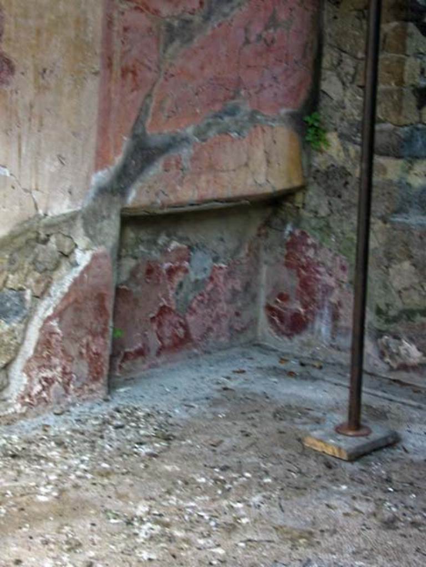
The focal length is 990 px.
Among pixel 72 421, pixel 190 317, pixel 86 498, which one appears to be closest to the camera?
pixel 86 498

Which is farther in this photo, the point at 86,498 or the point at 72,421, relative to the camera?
the point at 72,421

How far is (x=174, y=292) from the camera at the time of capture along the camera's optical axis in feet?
11.1

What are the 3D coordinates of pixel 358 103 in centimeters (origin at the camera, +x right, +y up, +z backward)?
(50, 62, -340)

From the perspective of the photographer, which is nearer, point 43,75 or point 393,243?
point 43,75

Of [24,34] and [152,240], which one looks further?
[152,240]

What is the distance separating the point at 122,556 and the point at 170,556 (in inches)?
4.0

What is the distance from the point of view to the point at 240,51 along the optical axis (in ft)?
10.6

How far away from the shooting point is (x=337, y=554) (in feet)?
7.18

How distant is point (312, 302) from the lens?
142 inches

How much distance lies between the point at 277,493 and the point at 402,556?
1.31 ft

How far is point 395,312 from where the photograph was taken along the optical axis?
11.0 feet

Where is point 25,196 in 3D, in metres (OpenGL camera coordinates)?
(-0.52, 0.24, -2.74)

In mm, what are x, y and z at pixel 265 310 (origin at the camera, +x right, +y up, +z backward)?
(200, -104, -3732)

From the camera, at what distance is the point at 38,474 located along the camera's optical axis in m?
2.51

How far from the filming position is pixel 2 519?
2.27 meters

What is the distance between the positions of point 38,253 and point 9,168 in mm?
256

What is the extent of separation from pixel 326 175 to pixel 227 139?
1.47ft

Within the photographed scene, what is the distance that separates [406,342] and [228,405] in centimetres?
68

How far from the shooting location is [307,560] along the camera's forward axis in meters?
2.15

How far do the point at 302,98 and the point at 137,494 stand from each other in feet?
5.35

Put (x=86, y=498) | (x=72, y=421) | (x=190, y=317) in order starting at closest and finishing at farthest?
(x=86, y=498) → (x=72, y=421) → (x=190, y=317)

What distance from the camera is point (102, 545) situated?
85.6 inches
